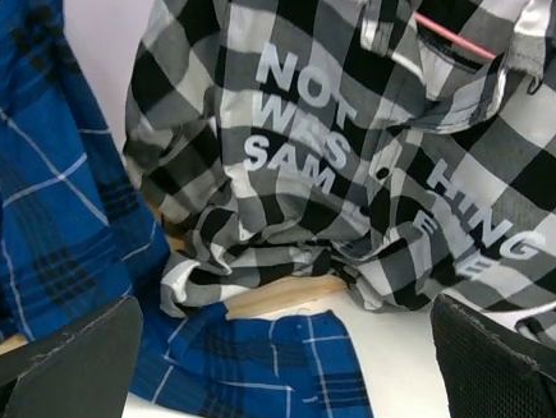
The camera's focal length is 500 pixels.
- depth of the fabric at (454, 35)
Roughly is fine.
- 13 inches
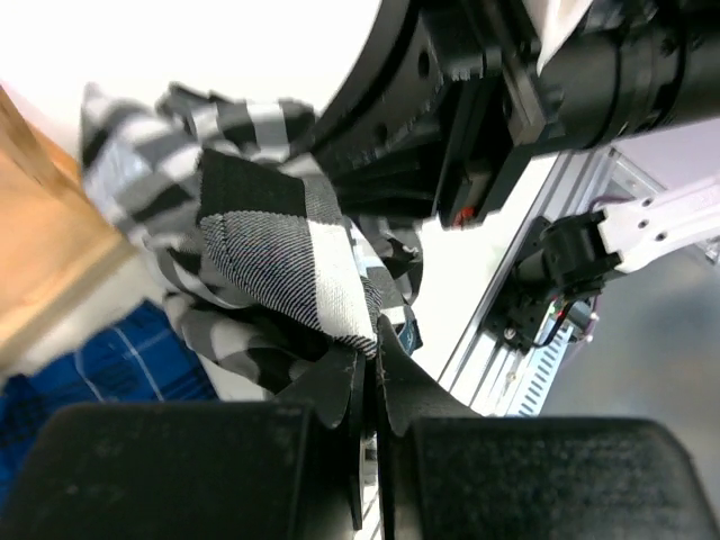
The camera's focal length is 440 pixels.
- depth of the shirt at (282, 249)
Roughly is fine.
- 5 inches
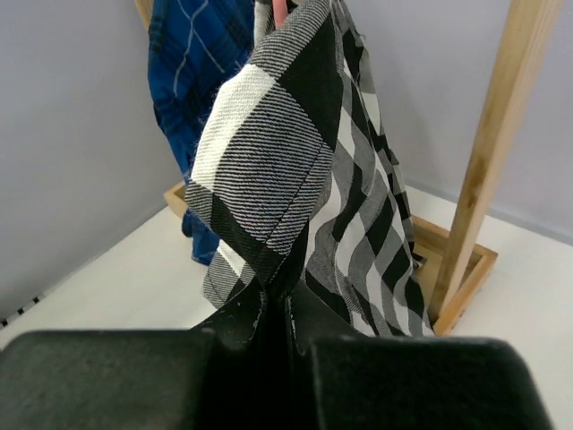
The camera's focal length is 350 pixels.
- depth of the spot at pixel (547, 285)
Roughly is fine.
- 20 inches
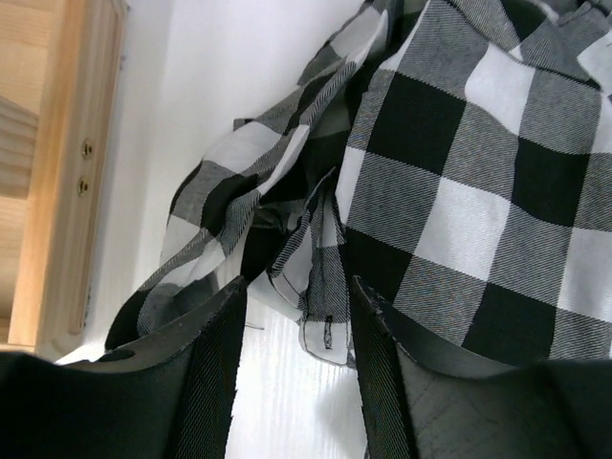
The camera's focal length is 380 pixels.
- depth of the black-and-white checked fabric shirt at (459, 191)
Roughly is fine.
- 7 inches
